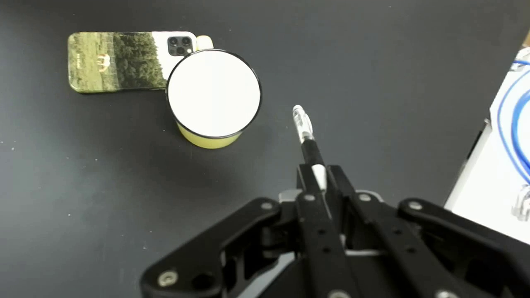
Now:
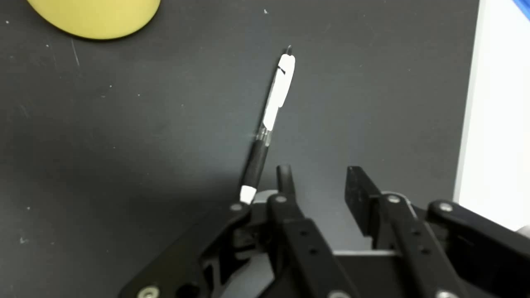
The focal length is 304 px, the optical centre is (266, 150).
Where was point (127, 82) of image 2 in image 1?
[213, 173]
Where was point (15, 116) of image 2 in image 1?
[156, 182]
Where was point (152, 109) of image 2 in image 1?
[222, 191]
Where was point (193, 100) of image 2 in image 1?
[246, 190]
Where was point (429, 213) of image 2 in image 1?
on the gripper
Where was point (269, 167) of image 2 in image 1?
hidden
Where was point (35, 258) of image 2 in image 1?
[147, 258]
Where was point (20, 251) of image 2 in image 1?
[142, 252]
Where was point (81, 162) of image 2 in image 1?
[180, 213]
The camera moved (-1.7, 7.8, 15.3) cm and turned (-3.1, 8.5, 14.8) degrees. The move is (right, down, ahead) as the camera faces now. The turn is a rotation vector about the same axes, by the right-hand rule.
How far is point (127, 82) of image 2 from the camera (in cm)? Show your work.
In image 1: (213, 173)
Lens distortion: small
Without the rotation = (213, 173) rotated by (3.1, -8.5, -14.8) degrees = (172, 176)
Parallax in y = 176 − 82 = 94 px
Pixels from centre = 176 − 150 = 26 px
Depth = (focal length × move down − pixels from centre × move ahead) ÷ parallax = (304 × 7.8 − 26 × 15.3) ÷ 94 = (2371.2 − 397.8) ÷ 94 = 1973.4 ÷ 94 = 21.0 cm
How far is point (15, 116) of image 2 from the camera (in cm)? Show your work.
In image 1: (156, 182)
Lens distortion: small
Without the rotation = (156, 182) rotated by (3.1, -8.5, -14.8) degrees = (114, 202)
Parallax in x = 114 − 15 = 99 px
Pixels from centre = 114 − 266 = -152 px
Depth = (focal length × move right − pixels from centre × move ahead) ÷ parallax = (304 × (-1.7) − (-152) × 15.3) ÷ 99 = (-516.8 − (-2325.6)) ÷ 99 = 1808.8 ÷ 99 = 18.3 cm
